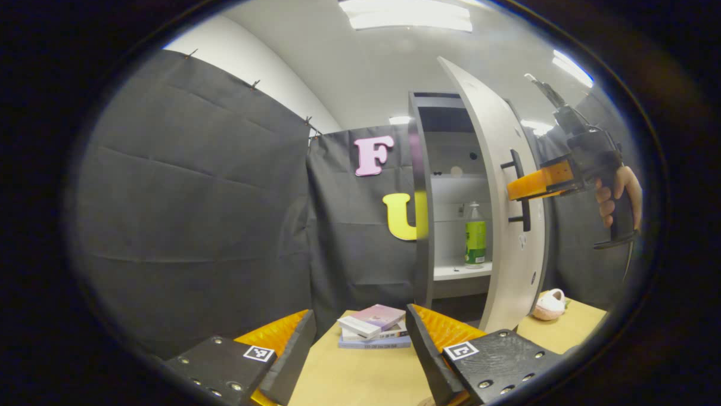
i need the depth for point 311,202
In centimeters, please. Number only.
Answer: 131.6
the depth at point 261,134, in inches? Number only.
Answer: 38.6
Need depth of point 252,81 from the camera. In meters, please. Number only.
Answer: 0.872
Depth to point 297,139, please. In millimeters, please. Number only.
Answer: 1336
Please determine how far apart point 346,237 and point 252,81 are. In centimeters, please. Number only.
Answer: 138.1
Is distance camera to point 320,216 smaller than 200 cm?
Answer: yes
